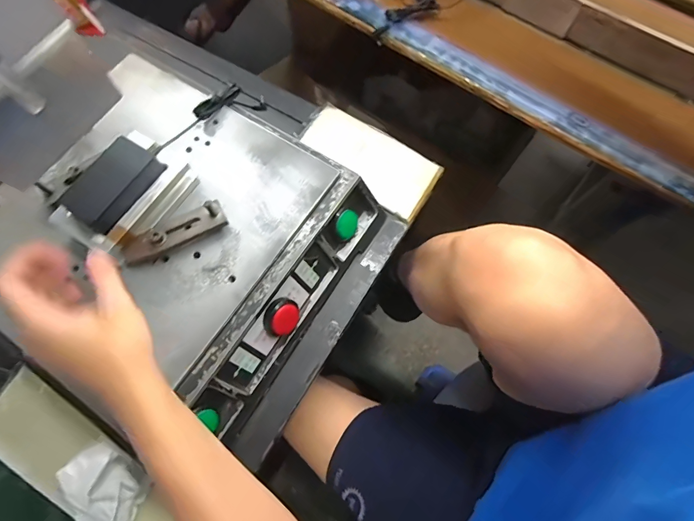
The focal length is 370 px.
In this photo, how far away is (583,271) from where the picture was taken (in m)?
0.275

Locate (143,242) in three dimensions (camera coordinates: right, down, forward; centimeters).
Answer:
(-21.8, -1.9, 38.9)

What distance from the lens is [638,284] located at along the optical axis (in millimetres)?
764

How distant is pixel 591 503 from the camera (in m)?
0.249

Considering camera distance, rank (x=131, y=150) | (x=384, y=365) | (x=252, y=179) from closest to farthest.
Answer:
(x=131, y=150)
(x=252, y=179)
(x=384, y=365)

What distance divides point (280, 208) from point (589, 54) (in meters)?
0.472

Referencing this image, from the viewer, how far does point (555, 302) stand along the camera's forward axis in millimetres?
267

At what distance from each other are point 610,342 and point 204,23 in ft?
5.617

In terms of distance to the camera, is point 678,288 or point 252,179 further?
point 678,288

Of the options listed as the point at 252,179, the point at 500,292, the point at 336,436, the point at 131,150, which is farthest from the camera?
the point at 336,436

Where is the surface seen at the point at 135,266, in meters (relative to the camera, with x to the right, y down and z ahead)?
(-0.229, 0.007, 0.393)

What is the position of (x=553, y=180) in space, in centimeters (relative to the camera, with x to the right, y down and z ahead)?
(65.8, -25.7, 120.5)

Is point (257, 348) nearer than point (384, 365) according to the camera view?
Yes

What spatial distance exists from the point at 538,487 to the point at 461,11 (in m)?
0.584

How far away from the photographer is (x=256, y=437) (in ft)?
1.459

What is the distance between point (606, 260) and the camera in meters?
0.783

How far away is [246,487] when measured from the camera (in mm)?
302

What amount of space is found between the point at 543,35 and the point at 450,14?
0.134 metres

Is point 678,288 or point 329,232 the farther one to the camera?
point 678,288

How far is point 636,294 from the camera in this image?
0.776 m

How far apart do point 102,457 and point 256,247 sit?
0.257 m

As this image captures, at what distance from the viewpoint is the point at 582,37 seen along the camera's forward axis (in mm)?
505

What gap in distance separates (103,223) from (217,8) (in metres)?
1.225
